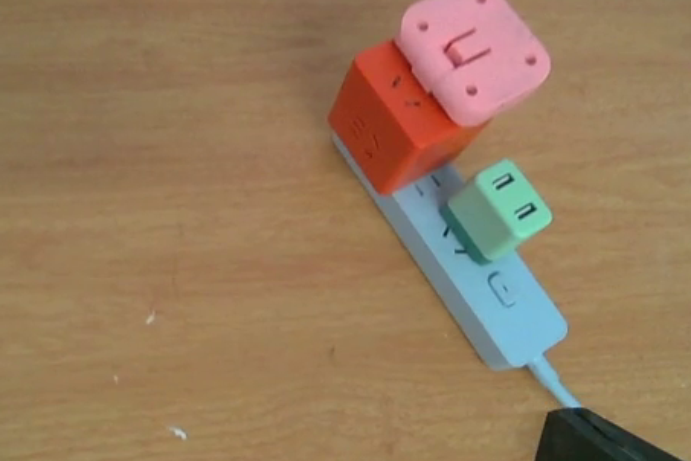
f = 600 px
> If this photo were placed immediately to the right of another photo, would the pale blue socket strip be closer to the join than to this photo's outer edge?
no
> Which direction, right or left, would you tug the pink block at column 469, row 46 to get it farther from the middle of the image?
right
